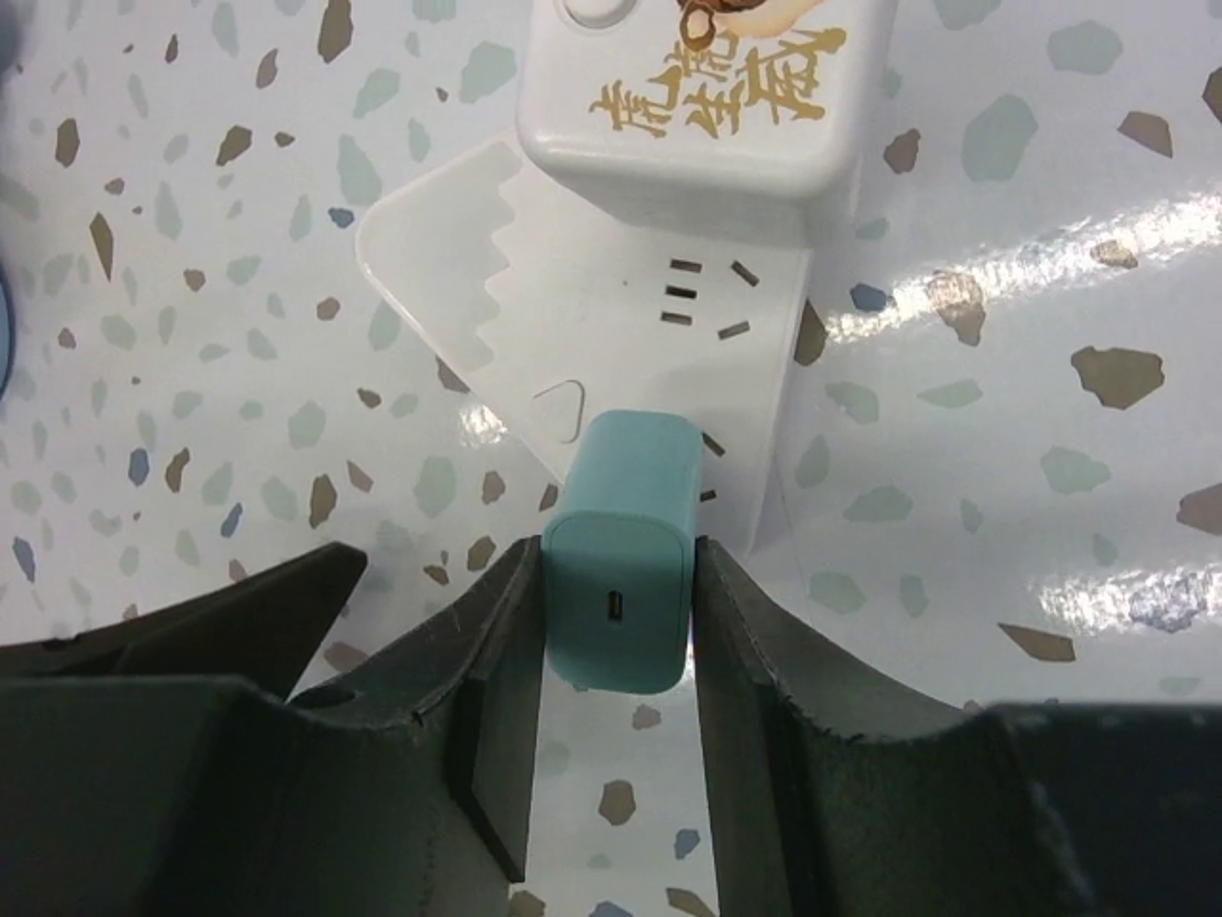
### If a depth map placed the white power strip at the distance where the white cube adaptor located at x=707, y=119 really is, would the mapped distance for the white power strip be too low or too high?
Too low

### First claim: the white cube adaptor is nearer the camera than the white power strip. Second claim: the white power strip is nearer the camera than the white cube adaptor. Which is true, the first claim or the second claim?
The first claim

